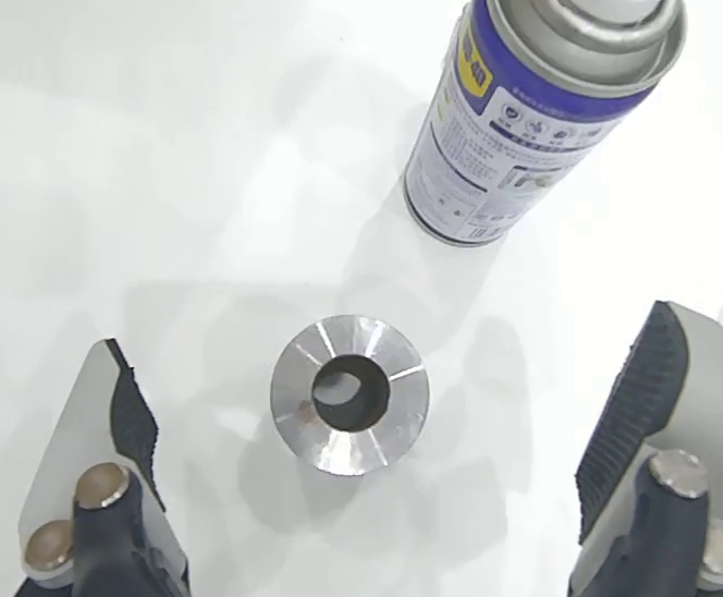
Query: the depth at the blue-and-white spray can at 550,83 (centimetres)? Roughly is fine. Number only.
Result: 10
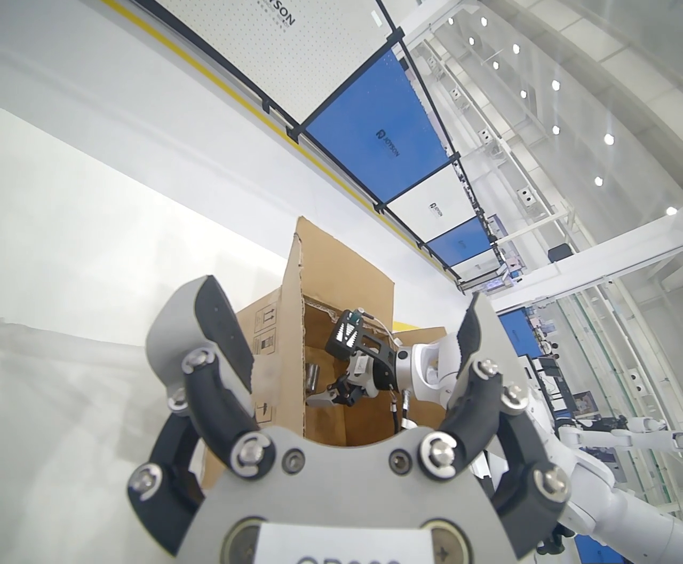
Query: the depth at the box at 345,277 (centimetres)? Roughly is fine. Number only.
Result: 47
